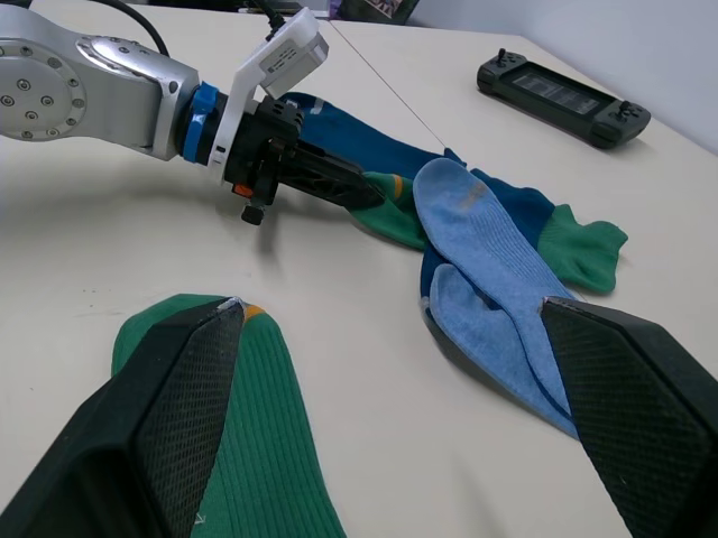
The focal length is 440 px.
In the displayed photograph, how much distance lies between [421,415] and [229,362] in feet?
0.498

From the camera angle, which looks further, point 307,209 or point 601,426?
point 307,209

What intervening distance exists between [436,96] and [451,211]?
0.277m

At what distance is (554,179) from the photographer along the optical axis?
440 mm

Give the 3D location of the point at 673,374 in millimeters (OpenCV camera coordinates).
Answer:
(47, 16, 64)

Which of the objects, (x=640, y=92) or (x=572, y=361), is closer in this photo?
(x=572, y=361)

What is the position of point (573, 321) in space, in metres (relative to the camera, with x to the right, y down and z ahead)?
(0.044, 0.011, 0.088)

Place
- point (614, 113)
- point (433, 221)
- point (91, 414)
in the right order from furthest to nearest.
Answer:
1. point (614, 113)
2. point (433, 221)
3. point (91, 414)

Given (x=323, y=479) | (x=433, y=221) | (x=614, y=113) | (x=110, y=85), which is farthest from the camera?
(x=614, y=113)

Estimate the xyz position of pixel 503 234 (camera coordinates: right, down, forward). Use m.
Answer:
(0.109, -0.024, 0.322)

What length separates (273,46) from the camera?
244 millimetres

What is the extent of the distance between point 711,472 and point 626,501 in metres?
0.021

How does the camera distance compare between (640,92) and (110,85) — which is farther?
(640,92)

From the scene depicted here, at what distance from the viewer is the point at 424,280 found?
27.7cm

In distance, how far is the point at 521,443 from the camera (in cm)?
22.0

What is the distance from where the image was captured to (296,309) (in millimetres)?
255

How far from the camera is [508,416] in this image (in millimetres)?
230

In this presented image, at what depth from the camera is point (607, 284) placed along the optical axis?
0.318 meters

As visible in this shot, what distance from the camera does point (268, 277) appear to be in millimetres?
269

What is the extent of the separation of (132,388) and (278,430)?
0.146m

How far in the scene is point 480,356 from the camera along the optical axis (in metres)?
0.234

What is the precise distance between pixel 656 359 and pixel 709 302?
358 mm
